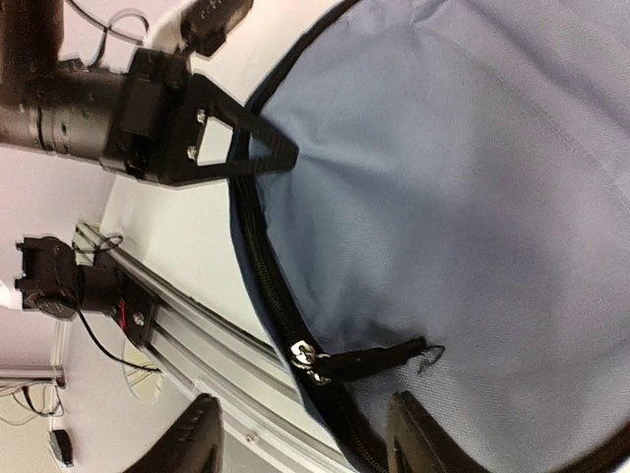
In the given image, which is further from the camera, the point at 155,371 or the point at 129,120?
the point at 155,371

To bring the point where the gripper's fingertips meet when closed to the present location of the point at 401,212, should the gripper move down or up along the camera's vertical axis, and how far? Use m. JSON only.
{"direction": "up", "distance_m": 0.066}

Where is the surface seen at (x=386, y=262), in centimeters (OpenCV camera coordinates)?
(4.5, 1.4, 18.9)

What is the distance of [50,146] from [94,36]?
44.1 cm

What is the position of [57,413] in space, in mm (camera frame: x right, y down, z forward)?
(-506, 355, 491)

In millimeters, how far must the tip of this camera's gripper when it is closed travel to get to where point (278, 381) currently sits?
195

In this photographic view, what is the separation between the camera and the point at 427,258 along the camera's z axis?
0.178 m

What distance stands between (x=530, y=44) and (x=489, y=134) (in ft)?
0.248

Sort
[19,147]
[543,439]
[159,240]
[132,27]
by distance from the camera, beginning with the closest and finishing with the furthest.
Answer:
[543,439], [19,147], [159,240], [132,27]

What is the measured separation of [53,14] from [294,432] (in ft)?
1.090

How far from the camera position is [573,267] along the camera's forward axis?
0.444 ft

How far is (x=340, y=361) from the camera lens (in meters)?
0.149

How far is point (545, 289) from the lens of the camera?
0.458 ft

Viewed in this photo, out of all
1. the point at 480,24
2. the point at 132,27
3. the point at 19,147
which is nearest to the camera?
the point at 19,147

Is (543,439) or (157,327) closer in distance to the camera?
(543,439)

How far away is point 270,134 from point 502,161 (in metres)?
0.139

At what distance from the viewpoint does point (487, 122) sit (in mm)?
180

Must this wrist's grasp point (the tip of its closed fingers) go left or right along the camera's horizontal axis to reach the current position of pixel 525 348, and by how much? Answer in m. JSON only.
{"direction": "right", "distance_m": 0.103}

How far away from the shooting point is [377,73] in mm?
211

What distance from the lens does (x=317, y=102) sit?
221 mm

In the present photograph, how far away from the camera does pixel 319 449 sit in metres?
0.239

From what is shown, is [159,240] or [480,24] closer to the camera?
[480,24]

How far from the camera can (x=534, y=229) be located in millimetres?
153

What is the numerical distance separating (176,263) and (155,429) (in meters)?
0.211

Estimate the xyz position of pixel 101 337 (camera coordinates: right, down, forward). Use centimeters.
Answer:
(-31.8, 15.4, 44.3)

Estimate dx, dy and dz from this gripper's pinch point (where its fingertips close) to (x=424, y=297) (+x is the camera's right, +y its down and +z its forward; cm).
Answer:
(6.0, -2.0, 7.7)

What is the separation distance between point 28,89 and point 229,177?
137 mm
